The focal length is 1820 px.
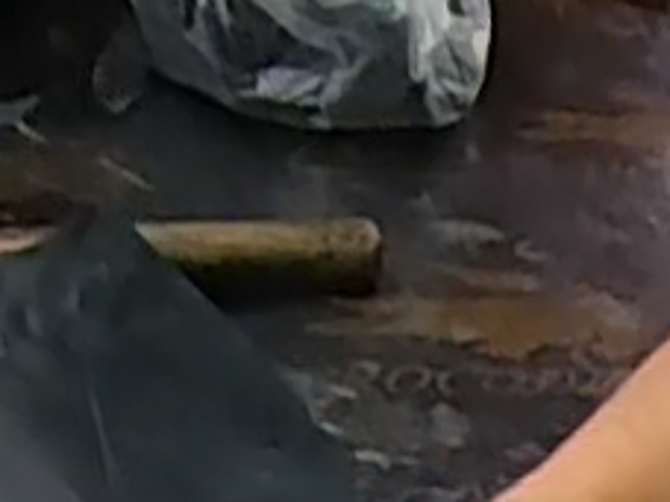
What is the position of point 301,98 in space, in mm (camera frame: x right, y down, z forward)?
(-13, -59, 699)

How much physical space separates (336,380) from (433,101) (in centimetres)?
16.1

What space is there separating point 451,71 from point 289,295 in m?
0.137

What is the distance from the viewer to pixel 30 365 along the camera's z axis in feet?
1.722

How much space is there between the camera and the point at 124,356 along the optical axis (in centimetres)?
52.5

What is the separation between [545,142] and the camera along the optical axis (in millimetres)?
710

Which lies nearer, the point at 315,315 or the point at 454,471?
the point at 454,471

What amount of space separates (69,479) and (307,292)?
14.1 cm

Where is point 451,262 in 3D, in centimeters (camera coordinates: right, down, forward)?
(4.0, 0.4, 63.0)

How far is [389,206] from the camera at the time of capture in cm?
65.9

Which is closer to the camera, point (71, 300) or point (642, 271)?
point (71, 300)

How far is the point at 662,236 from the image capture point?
2.128ft

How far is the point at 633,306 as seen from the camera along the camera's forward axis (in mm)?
603

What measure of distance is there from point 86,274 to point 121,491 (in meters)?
0.079

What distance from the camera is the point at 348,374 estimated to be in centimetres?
57.0

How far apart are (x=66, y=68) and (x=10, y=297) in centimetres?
26.9

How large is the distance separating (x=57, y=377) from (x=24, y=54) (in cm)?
29.4

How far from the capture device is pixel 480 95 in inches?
27.92

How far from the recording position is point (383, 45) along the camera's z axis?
26.03 inches

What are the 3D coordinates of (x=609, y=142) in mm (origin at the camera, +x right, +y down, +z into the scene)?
(108, -43, 715)
